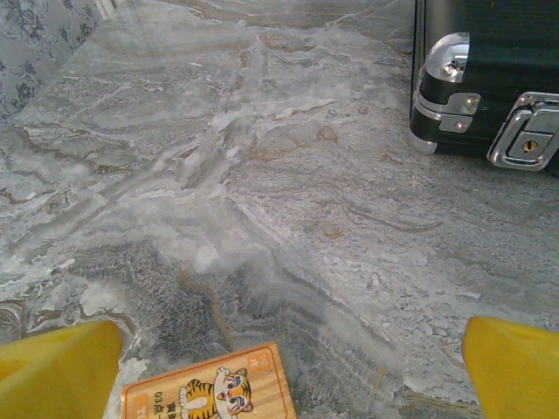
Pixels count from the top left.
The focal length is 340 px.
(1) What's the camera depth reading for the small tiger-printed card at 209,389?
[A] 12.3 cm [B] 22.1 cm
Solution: A
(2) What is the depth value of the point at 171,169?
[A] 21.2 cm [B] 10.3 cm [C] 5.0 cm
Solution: A
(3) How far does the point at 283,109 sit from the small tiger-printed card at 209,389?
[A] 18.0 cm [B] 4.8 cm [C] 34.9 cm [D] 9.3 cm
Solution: A
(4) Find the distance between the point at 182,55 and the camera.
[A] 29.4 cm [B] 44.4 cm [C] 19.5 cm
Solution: A
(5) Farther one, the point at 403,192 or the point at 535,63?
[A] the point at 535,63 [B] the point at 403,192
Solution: B
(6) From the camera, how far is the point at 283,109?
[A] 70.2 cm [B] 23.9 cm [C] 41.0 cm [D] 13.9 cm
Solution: B
